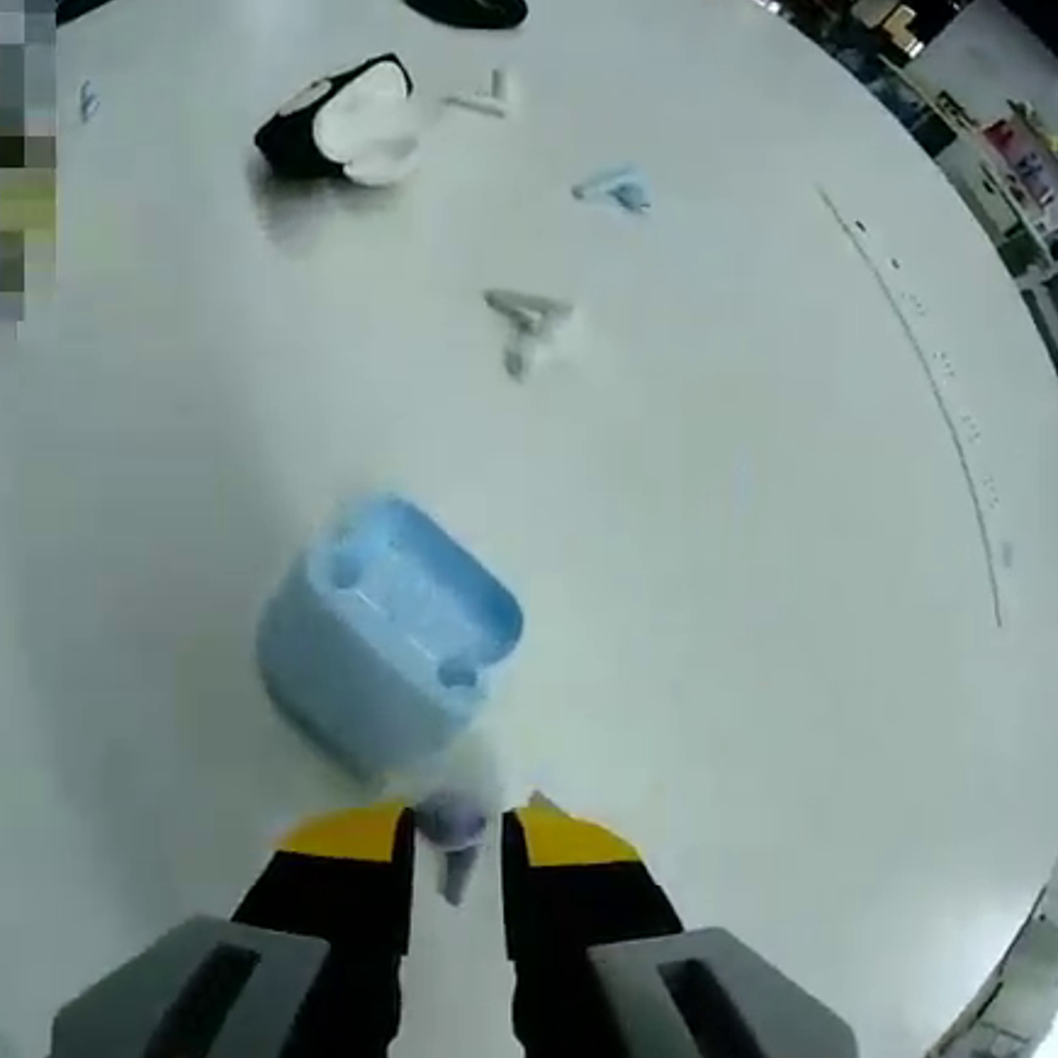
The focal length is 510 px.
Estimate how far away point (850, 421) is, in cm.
16.6
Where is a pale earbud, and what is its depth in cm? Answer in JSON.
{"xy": [458, 830], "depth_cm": 11.7}
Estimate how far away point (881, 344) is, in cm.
18.0
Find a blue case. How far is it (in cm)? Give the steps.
Location: (385, 628)
Edges: (296, 565), (475, 719)
Apparent span = sqrt((475 - 296)^2 + (719 - 565)^2) = 236 px
True span: about 4.9 cm
Distance from the camera = focal length * true span / apparent span = 510 * 4.9 / 236 = 10.6 cm
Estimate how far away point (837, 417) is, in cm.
16.5
